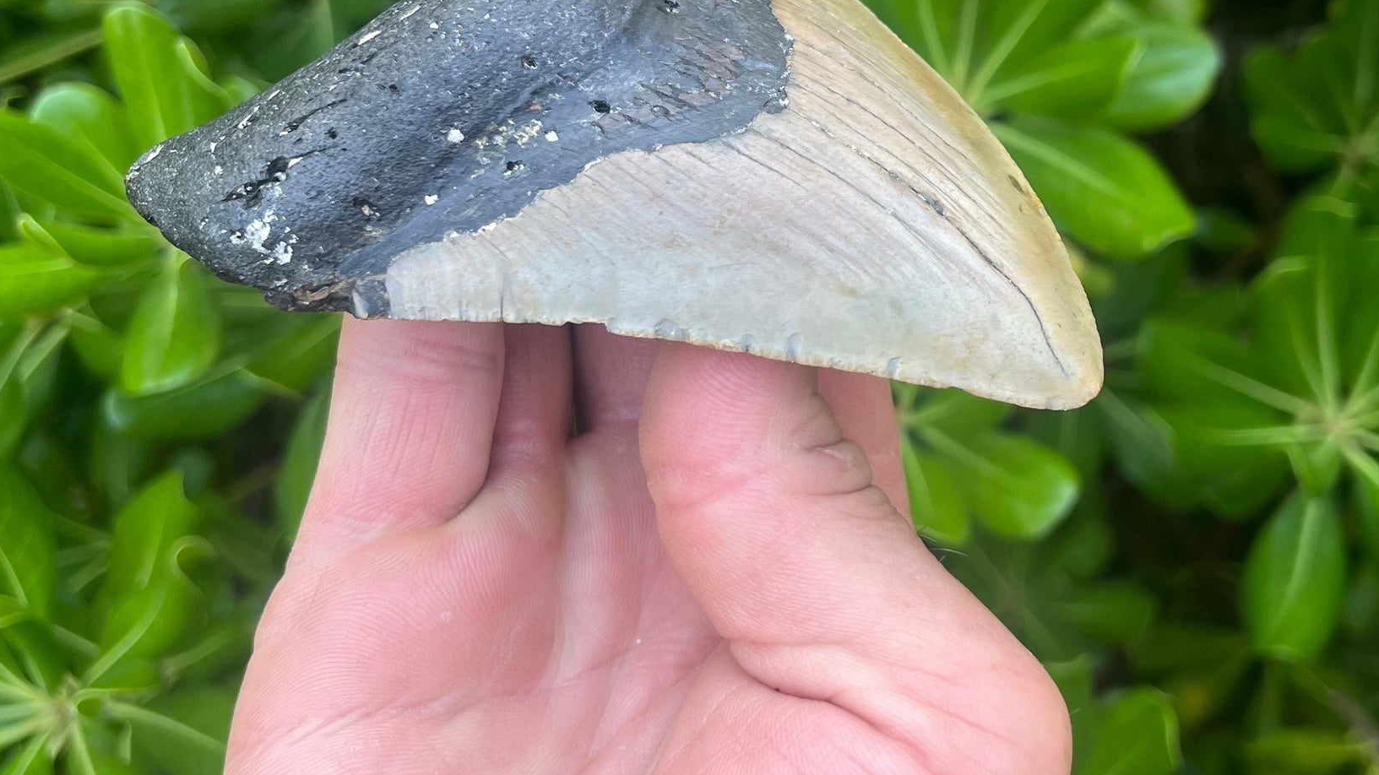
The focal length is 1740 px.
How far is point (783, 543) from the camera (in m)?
0.22
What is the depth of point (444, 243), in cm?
21.6
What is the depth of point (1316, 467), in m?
0.29
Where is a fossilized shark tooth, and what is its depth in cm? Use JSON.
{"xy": [640, 147], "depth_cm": 21.5}
